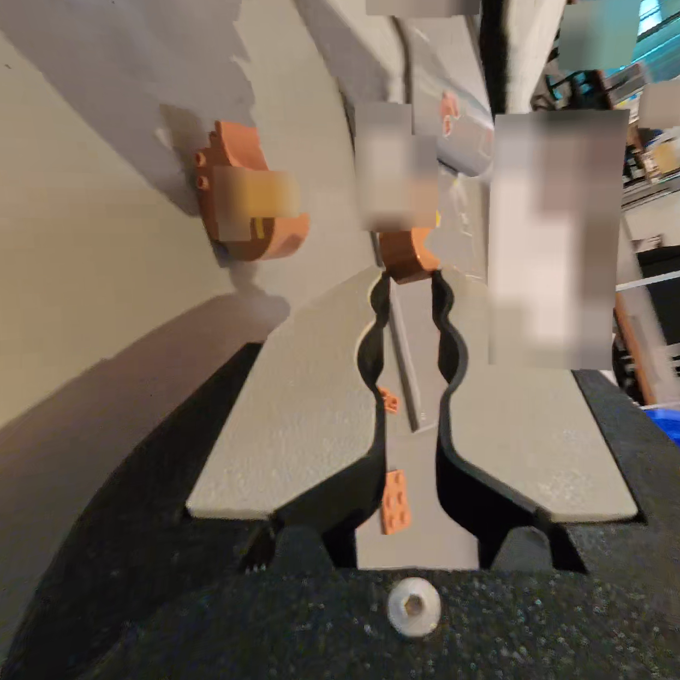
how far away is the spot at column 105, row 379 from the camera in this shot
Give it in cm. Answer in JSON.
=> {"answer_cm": 13.7}
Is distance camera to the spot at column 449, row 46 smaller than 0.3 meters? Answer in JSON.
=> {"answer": false}
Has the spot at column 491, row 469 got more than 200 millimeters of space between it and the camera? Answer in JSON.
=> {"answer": false}
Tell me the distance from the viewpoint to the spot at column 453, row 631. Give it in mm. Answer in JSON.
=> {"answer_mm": 49}
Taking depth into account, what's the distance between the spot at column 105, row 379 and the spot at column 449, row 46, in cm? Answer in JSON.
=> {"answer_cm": 45.2}
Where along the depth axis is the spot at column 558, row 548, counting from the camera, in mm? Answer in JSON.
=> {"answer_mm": 60}
